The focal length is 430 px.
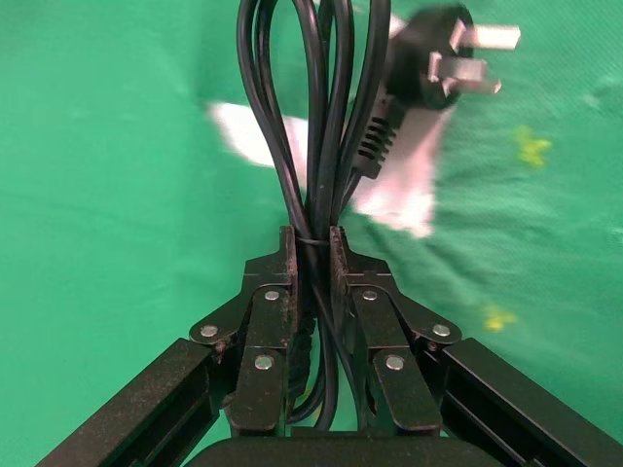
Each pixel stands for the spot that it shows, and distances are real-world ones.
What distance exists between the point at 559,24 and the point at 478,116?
4.4cm

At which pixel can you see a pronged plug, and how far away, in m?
(434, 63), 0.162 m

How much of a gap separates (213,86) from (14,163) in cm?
14.3

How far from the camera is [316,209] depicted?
158mm

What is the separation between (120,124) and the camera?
0.747 feet

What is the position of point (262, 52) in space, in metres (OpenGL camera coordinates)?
(-0.018, 0.065, -0.152)

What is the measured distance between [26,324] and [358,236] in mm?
221

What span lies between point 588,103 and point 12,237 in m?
0.31

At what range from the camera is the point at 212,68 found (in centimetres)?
21.0

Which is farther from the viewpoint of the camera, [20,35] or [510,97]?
[20,35]

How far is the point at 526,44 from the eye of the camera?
17.5cm

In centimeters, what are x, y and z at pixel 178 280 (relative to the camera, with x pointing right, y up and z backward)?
(-7.3, -2.6, -22.7)

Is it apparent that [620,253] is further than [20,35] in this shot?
No

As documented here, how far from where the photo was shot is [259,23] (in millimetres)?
150

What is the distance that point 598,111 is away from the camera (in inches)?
6.75

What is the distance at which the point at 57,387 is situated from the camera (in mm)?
258

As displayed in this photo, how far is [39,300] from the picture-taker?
25.5cm
